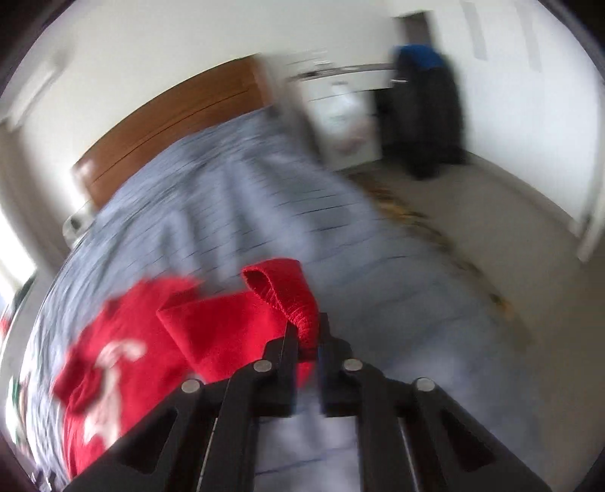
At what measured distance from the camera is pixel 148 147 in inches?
53.16

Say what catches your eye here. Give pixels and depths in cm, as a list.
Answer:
- dark bag (423, 110): 121.4 cm

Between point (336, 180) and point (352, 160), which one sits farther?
point (352, 160)

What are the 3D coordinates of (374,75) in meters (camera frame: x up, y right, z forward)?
(1.294, 0.499, 1.202)

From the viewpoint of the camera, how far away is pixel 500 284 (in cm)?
72.6

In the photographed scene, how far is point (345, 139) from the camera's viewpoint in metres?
1.442

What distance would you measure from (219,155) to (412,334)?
3.897ft

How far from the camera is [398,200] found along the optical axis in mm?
1286

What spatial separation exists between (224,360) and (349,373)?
0.195 m

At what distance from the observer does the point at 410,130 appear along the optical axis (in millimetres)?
1327

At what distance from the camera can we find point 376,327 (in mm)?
212

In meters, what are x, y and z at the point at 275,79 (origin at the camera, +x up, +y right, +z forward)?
(1.455, -0.229, 1.452)

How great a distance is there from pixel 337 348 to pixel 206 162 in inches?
48.22

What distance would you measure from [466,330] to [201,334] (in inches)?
11.38

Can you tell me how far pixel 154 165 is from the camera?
1.196 meters

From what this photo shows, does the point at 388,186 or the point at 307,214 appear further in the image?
the point at 388,186

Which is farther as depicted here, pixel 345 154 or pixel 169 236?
pixel 345 154

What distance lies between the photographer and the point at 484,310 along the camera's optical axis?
0.627 feet
